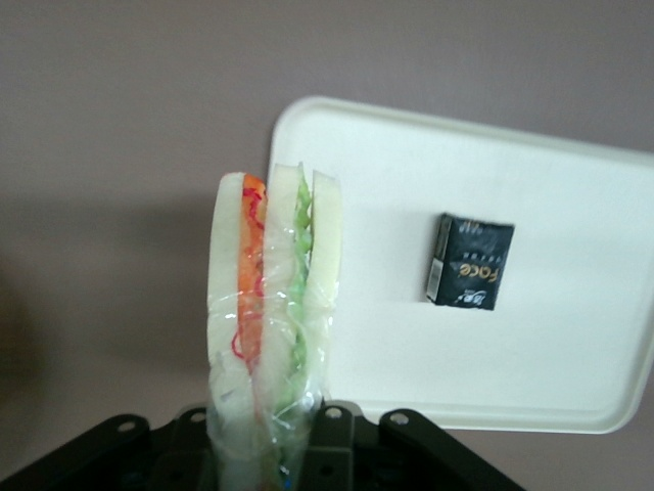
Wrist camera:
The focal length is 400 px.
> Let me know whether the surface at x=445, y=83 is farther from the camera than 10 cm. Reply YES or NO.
YES
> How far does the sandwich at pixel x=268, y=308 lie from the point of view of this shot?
13.4 cm
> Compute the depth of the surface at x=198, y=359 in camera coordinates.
32.9 cm
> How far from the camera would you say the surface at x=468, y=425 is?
37.5 cm
